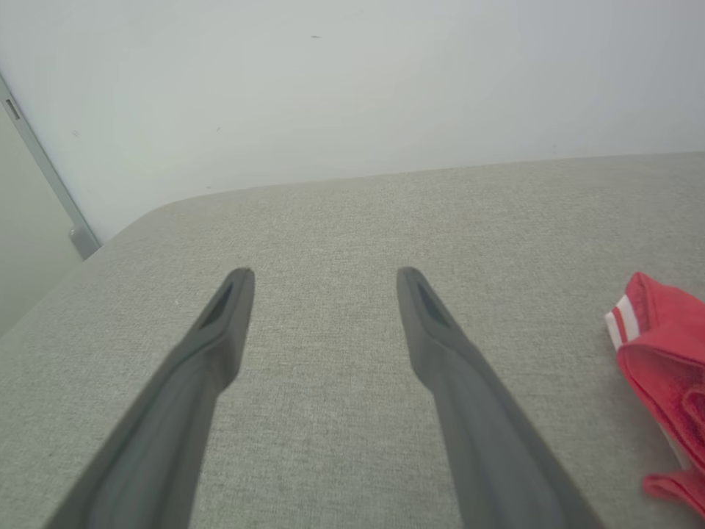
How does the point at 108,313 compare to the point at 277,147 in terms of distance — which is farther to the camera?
the point at 277,147

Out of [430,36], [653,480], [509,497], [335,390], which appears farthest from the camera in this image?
[430,36]

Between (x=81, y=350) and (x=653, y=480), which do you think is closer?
(x=653, y=480)

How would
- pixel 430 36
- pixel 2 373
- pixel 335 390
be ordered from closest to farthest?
pixel 335 390 < pixel 2 373 < pixel 430 36

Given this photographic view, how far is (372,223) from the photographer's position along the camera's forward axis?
1.158 feet

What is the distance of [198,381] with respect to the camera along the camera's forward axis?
7.4 centimetres

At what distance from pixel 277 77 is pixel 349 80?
0.399 feet

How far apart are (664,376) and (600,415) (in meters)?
0.042

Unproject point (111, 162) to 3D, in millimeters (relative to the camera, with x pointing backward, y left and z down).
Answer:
(-718, 502, -213)

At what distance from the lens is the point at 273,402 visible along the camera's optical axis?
0.212 metres

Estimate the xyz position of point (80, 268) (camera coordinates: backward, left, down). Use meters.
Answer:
(-0.405, 0.319, 0.005)

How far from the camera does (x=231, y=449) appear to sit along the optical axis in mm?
194

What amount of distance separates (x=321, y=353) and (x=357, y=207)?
198mm

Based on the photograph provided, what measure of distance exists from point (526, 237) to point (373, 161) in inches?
16.04

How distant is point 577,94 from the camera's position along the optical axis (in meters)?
0.557

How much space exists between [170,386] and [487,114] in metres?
0.640

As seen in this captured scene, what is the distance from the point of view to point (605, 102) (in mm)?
560

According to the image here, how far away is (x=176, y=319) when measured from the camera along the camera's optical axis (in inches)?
11.04

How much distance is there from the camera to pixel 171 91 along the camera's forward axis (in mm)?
616

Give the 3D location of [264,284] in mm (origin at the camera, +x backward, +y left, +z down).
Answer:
(-298, 73, 17)

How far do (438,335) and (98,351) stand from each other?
29.0cm

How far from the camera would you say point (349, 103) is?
0.601 m

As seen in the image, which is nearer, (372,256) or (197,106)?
(372,256)
